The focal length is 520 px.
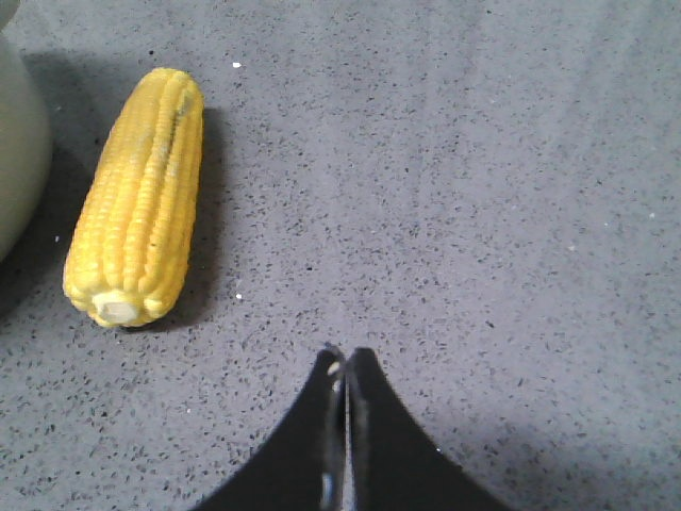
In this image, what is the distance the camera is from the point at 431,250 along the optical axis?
26.3 centimetres

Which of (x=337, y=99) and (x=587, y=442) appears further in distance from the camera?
(x=337, y=99)

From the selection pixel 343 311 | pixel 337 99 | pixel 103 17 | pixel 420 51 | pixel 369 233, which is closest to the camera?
pixel 343 311

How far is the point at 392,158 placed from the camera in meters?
0.30

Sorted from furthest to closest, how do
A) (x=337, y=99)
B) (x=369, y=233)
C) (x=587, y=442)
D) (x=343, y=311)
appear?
1. (x=337, y=99)
2. (x=369, y=233)
3. (x=343, y=311)
4. (x=587, y=442)

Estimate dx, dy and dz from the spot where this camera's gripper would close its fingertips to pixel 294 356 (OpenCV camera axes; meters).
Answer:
(-0.023, 0.018, 0.114)

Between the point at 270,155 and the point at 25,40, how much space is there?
238mm

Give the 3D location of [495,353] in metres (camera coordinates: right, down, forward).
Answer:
(0.066, 0.048, 0.228)

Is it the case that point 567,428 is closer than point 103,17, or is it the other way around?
point 567,428

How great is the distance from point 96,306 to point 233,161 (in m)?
0.12

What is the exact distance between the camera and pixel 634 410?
0.21 m

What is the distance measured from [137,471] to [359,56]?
28.8 cm

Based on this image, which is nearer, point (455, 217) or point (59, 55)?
point (455, 217)

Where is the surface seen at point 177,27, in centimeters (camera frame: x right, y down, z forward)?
(-12.7, -16.5, 39.9)

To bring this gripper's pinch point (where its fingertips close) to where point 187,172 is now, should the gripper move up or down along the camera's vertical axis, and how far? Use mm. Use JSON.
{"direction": "up", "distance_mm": 67}

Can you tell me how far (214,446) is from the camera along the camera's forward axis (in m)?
0.21

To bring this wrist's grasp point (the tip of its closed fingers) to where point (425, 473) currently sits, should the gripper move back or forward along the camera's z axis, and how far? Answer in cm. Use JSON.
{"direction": "back", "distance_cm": 4.7}

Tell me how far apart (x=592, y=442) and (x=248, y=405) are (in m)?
0.14

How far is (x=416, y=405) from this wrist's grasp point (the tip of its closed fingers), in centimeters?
10.9

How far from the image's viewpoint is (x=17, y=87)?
0.26m

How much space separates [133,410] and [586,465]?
18.2cm

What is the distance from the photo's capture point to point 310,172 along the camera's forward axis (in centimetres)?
30.0

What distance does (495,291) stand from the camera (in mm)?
247

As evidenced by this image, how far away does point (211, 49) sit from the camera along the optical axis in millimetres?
379

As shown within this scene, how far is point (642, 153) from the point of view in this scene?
0.978 feet

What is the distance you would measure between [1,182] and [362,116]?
0.20 meters

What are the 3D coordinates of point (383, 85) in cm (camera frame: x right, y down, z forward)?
(2.6, -10.5, 34.6)
